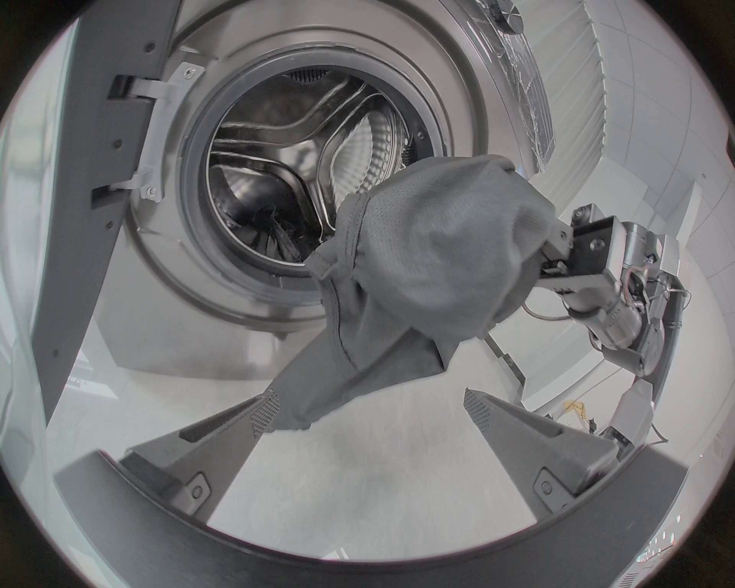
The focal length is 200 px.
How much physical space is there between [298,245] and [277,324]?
0.705 feet

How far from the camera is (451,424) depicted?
733mm

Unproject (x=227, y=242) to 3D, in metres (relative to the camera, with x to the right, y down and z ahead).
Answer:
(-0.197, -0.073, 0.242)

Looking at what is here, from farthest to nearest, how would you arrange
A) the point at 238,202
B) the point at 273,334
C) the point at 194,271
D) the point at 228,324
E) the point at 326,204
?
1. the point at 326,204
2. the point at 238,202
3. the point at 273,334
4. the point at 228,324
5. the point at 194,271

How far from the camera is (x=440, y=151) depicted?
7.99 inches

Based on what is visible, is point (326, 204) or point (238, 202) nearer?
point (238, 202)

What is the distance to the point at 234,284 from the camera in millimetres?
233

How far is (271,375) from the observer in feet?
1.408

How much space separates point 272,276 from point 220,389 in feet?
0.939

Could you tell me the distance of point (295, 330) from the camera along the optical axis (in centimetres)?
34.8

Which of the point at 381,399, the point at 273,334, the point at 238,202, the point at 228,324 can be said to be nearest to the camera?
the point at 228,324

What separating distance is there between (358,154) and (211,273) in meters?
0.440

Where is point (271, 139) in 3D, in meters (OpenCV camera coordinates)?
(-0.199, -0.321, 0.326)

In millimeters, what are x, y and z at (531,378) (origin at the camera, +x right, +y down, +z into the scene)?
(1889, 973, 1770)

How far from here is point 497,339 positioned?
6.946ft

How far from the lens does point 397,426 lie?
1.871 feet

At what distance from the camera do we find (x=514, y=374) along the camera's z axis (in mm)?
2004

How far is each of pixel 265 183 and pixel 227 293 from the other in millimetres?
301

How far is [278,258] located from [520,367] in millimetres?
2734

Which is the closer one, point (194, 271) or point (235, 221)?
point (194, 271)

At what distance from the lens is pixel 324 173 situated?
42.6 cm
